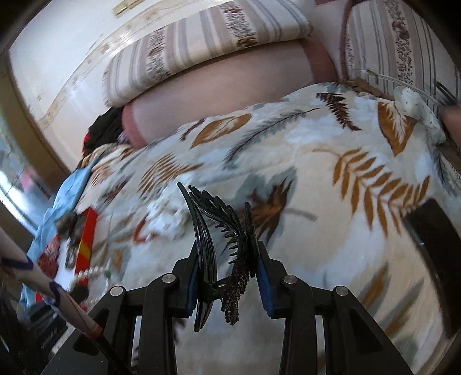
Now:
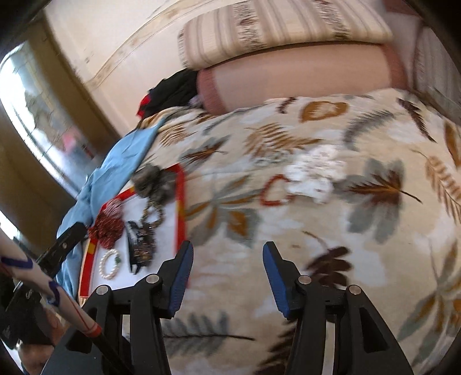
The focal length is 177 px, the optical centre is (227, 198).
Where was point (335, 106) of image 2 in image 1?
[236, 121]
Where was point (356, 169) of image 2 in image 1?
[227, 192]
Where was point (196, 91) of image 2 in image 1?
[122, 127]
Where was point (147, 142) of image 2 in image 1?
[82, 182]
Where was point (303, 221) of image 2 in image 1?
[159, 256]
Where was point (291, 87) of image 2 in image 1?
[203, 109]
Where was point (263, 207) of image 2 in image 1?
[135, 244]
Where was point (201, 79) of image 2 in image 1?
[124, 115]
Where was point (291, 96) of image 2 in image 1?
[203, 117]
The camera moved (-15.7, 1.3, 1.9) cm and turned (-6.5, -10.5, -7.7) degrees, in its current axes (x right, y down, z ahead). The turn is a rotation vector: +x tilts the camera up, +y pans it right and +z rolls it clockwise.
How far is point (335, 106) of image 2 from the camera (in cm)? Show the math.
Same point in image 1: (236, 121)
Lens distortion: too large to triangulate
Depth ≈ 34.8 cm
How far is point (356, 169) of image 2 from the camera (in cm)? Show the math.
Same point in image 1: (227, 192)
Lens distortion: too large to triangulate
Depth ≈ 22.4 cm
